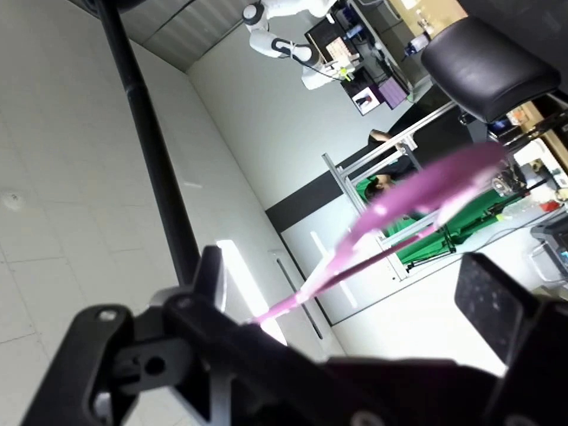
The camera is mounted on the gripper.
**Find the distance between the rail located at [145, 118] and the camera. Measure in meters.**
0.407 m

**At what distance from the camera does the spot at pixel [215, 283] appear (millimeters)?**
129 mm

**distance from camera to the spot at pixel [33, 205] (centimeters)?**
194.7 cm

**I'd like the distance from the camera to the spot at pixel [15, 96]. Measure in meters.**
2.260 m

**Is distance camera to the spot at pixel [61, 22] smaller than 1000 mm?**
No

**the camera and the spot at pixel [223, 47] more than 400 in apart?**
No

